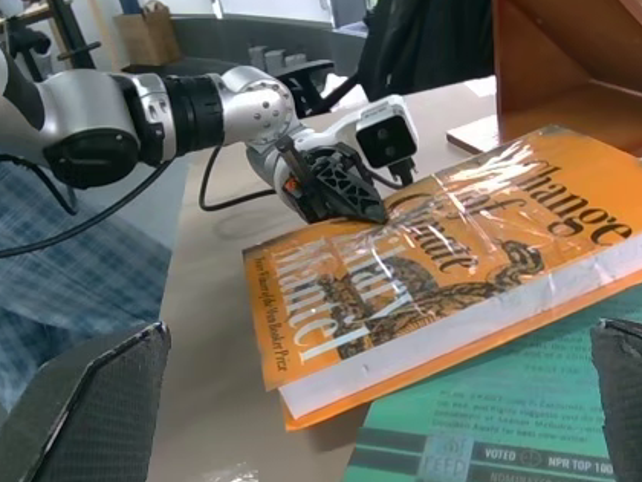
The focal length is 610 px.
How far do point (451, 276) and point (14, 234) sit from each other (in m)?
0.64

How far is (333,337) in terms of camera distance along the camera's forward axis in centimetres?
30.1

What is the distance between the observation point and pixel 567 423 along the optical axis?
0.26 meters

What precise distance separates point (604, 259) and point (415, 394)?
0.12 m

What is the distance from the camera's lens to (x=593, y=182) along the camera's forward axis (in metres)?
0.35

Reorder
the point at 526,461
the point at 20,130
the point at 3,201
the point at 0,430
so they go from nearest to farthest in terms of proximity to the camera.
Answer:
1. the point at 0,430
2. the point at 526,461
3. the point at 20,130
4. the point at 3,201

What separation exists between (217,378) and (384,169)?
24.6cm

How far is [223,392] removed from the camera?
1.248 ft

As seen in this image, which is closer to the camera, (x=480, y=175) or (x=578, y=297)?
(x=578, y=297)

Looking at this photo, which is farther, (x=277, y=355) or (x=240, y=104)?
(x=240, y=104)

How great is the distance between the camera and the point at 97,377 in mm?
73

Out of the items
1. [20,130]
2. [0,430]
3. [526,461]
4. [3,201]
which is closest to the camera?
[0,430]

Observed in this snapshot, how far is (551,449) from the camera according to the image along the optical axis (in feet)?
0.82

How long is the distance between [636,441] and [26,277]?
80.6 cm

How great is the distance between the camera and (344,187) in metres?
0.42

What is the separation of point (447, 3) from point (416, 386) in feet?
2.72

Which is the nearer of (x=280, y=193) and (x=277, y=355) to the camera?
(x=277, y=355)

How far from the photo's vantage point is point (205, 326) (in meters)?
0.46

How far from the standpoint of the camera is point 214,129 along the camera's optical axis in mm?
475

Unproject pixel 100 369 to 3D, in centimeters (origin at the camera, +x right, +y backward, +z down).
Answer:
(-2.8, -7.5, 1.6)

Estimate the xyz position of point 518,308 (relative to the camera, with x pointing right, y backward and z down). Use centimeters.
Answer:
(9.7, -29.5, 3.3)

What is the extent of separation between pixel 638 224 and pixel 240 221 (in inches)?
14.94

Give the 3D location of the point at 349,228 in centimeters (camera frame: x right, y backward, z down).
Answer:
(1.9, -40.4, -0.8)
